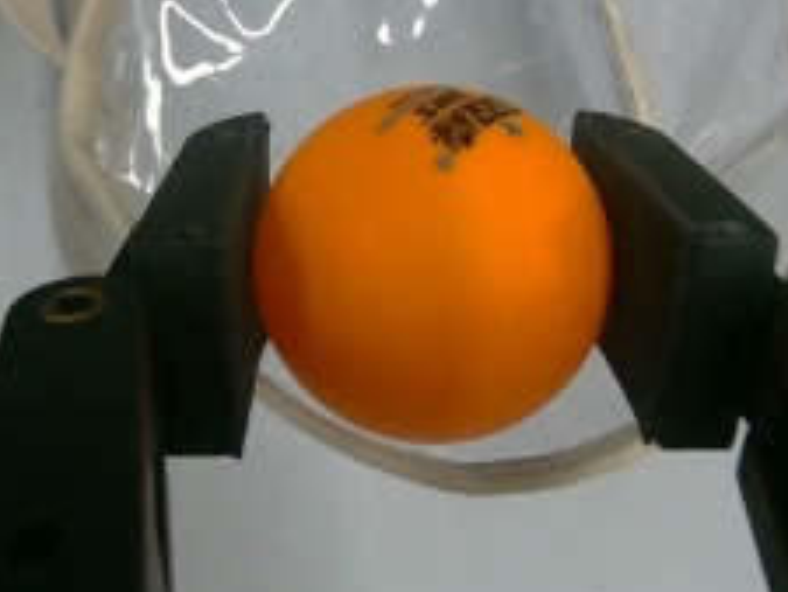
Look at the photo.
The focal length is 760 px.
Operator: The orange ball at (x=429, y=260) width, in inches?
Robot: About 1.6 in
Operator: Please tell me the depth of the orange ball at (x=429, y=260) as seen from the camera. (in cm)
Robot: About 8.1 cm
